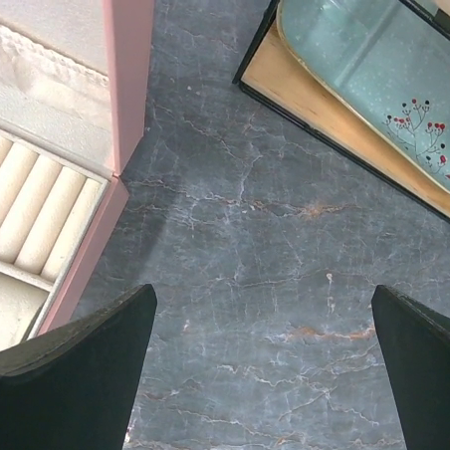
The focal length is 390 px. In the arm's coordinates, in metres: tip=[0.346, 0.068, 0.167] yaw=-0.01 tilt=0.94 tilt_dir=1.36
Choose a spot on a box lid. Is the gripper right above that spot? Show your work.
Box lid: at (49, 70)
Where the gripper would land: (211, 277)
Error right in the picture: about -0.084 m
Error up in the picture: about 0.093 m
Picture right, in the arm's axes = (cos(yaw), sin(yaw)) = (cos(-0.01), sin(-0.01)) = (1.000, -0.010)
Picture up, in the arm's axes = (-sin(yaw), cos(yaw)) = (0.010, 1.000)
Move = error right * picture right + error up * picture up = -0.084 * (1.000, -0.010) + 0.093 * (0.010, 1.000) = (-0.083, 0.094) m
New position = tip + move = (0.346, 0.068) + (-0.083, 0.094) = (0.263, 0.162) m
Distance to move = sqrt((-0.083)^2 + 0.094^2) = 0.125 m
Lined up (within 0.02 m)? 0.125 >= 0.02, so no
